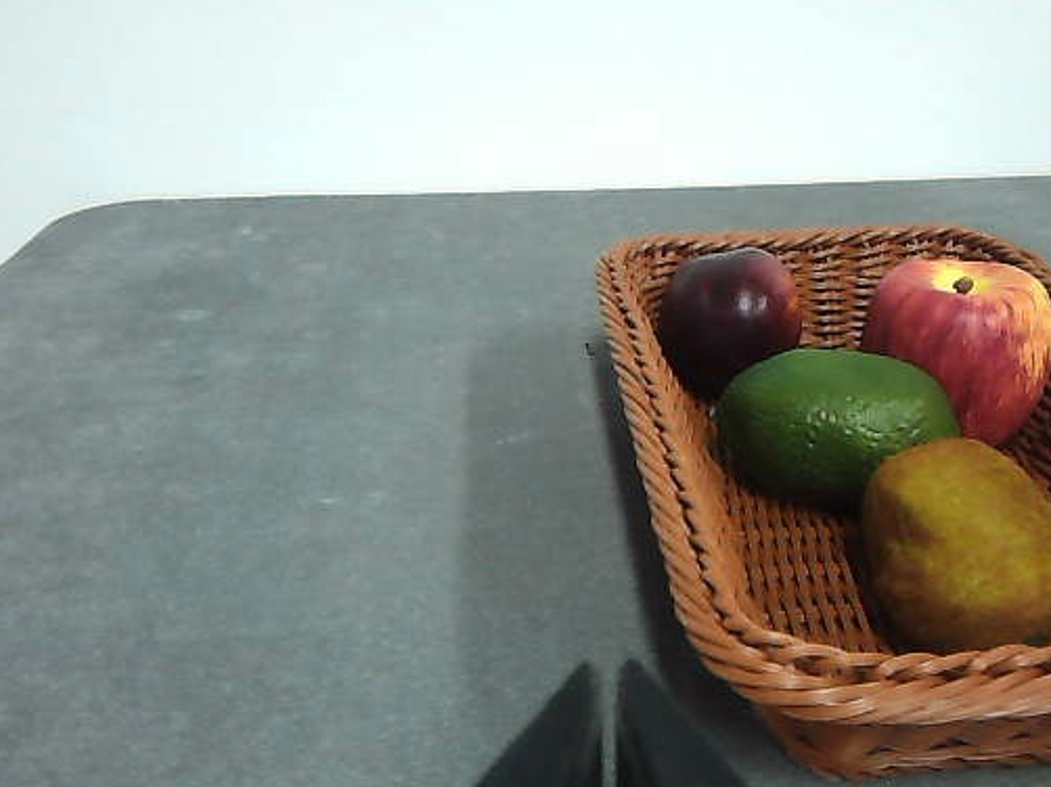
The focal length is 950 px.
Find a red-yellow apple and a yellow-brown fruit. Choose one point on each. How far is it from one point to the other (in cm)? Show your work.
Red-yellow apple: at (964, 338), depth ≈ 34.0 cm
Yellow-brown fruit: at (968, 543), depth ≈ 26.1 cm
Offset in the image plane ≈ 7.2 cm
Depth offset = 34.0 − 26.1 = 7.9 cm
Total distance = √(offset in the image plane² + depth offset²) = √(7.2² + 7.9²) = 10.7 cm
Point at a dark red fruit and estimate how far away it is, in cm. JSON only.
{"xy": [731, 315], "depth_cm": 38.1}
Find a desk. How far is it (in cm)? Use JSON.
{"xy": [239, 543], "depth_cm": 34.2}
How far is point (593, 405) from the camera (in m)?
0.433
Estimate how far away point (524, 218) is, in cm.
65.2
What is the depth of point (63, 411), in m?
0.420
